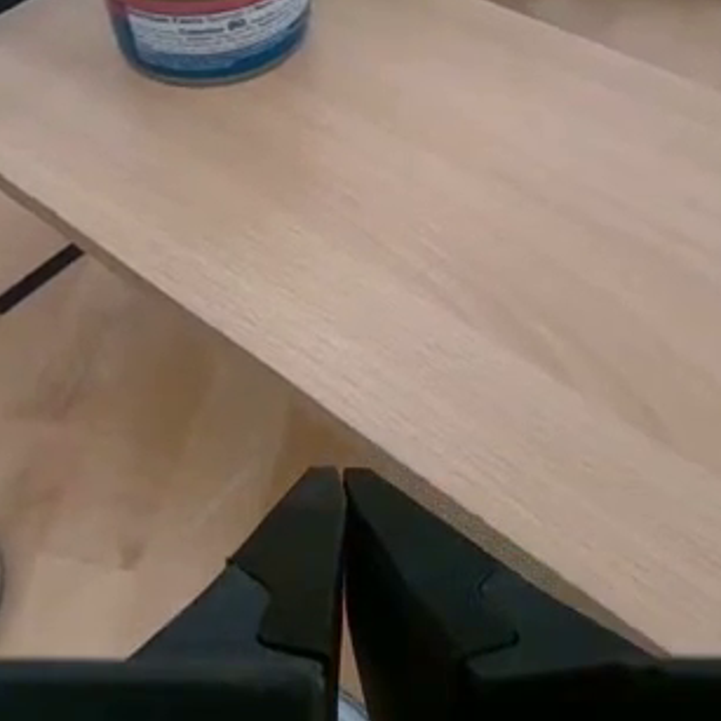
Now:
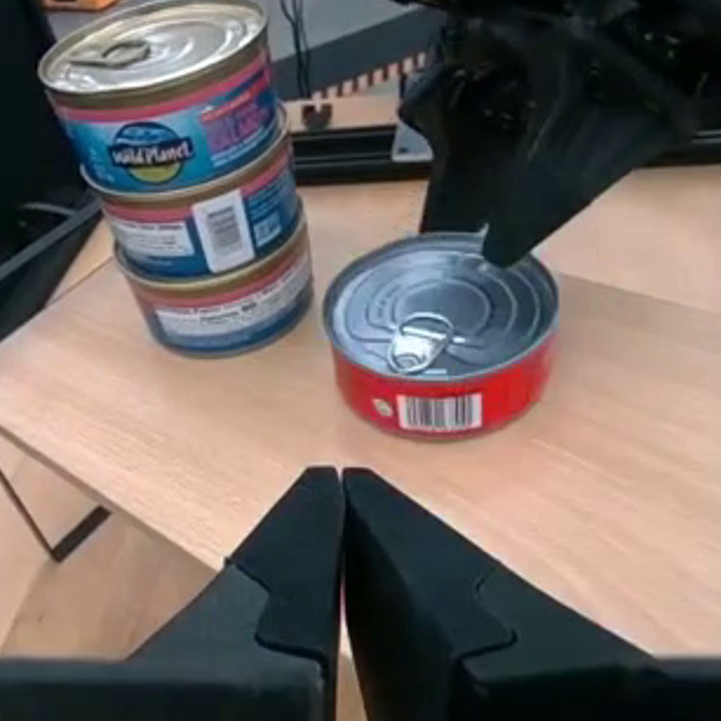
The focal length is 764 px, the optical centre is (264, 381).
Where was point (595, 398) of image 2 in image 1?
[603, 169]
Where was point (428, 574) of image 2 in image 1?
on the gripper
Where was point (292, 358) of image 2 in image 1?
[283, 95]
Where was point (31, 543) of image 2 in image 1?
out of view
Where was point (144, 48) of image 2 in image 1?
out of view
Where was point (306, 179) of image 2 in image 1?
out of view
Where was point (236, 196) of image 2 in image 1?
out of view
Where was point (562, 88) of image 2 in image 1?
out of view
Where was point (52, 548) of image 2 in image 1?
out of view
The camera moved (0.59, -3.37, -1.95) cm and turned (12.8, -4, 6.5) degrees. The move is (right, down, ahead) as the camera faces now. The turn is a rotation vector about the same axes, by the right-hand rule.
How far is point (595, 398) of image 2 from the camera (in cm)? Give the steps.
Same point in image 1: (603, 169)
Lens distortion: small
With the camera's turn undone = (603, 169) rotated by (-12.8, 4, -6.5) degrees = (636, 302)
Disparity in y = 302 - 398 = -96 px
Pixels from centre = 302 - 381 = -79 px
Depth = (focal length * move down - pixels from centre * move ahead) / disparity = (764 * (-3.37) - (-79) * (-1.95)) / (-96) = (-2574.68 - 154.05) / (-96) = -2728.73 / (-96) = 28.4 cm
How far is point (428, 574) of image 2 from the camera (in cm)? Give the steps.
Same point in image 1: it moves with the camera, so can't triangulate
Depth ~ 7.3 cm
